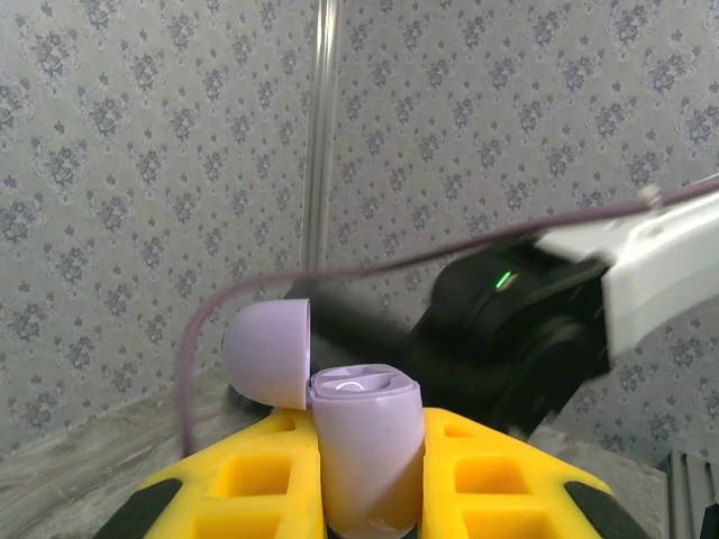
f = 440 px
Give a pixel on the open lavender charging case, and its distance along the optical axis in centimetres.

(365,449), 7 centimetres

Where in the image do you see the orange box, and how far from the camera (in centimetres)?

There isn't an orange box in this view.

